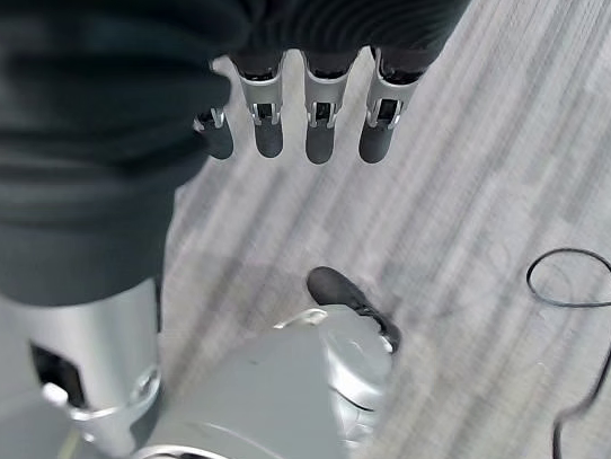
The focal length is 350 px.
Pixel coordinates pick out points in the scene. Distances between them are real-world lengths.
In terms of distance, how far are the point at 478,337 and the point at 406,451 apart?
0.225 meters

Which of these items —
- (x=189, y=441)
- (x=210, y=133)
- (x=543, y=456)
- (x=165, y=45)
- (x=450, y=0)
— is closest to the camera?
(x=165, y=45)

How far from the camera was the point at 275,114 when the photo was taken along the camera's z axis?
0.540 feet

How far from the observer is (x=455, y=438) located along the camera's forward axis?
0.593m

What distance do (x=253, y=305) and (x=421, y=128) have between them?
1.427ft

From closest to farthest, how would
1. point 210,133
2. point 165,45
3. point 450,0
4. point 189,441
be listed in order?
point 165,45
point 450,0
point 189,441
point 210,133

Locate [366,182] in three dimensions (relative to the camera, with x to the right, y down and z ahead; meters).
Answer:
(0.110, -0.085, 0.643)

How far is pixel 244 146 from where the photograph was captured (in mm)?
671

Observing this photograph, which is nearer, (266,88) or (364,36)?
(364,36)

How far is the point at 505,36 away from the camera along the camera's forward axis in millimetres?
644

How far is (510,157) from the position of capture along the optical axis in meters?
0.626

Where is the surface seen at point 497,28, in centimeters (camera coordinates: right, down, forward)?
(33.5, -35.1, 64.6)

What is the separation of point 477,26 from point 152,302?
2.511ft

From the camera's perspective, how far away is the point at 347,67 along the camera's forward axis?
138 mm

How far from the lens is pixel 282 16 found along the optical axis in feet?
0.224

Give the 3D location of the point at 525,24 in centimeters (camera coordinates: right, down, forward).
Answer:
(38.2, -35.6, 64.3)

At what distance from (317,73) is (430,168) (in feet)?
1.766

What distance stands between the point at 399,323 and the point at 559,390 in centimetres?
26.8

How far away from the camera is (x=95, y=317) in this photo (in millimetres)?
59

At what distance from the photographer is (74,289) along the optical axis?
55 mm

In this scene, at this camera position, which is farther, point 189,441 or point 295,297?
point 295,297

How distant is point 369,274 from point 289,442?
1.660ft

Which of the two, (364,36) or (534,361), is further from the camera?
(534,361)
